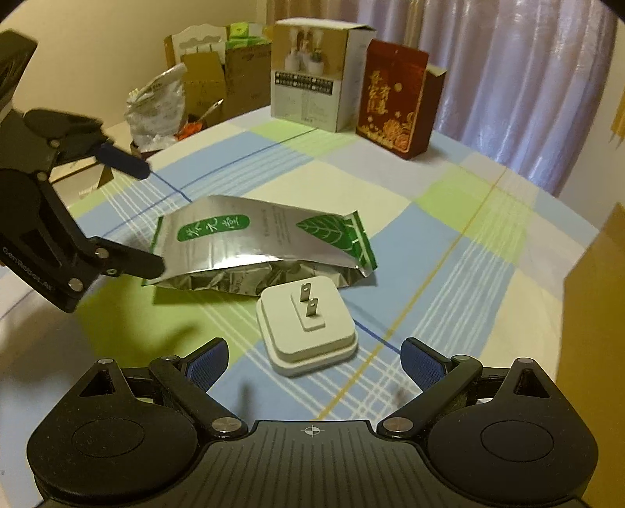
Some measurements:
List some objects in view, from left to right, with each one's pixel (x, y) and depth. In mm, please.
- brown cardboard box: [73, 181], 641 mm
- clear plastic bag: [154, 113], 873 mm
- silver foil packet: [232, 244], 212 mm
- brown cardboard box: [243, 80], 954 mm
- white power adapter: [306, 325], 184 mm
- brown cardboard box: [317, 65], 365 mm
- brown cardboard box: [401, 93], 335 mm

